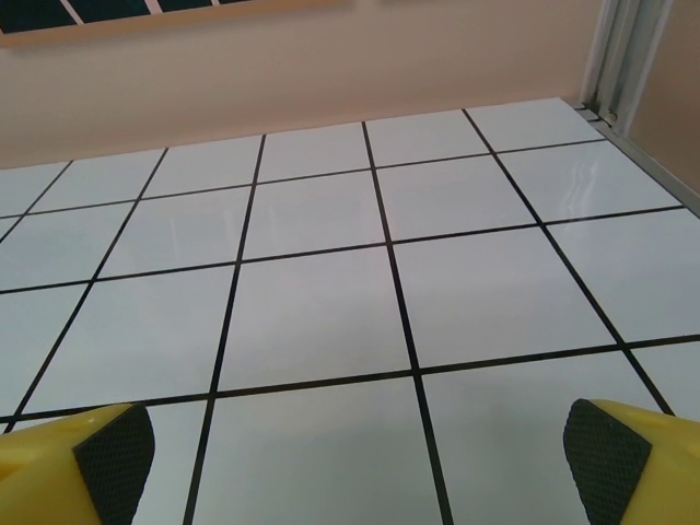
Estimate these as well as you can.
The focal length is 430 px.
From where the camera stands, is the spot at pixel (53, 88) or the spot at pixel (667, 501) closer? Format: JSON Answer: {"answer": "spot at pixel (667, 501)"}
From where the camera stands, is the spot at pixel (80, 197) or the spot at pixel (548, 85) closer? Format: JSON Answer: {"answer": "spot at pixel (80, 197)"}
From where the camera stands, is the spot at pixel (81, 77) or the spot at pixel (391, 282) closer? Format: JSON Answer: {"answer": "spot at pixel (391, 282)"}
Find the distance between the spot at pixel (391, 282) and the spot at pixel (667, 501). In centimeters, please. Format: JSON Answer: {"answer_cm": 19.8}
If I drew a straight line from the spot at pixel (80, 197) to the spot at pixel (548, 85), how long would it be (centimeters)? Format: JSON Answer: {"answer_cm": 46.4}
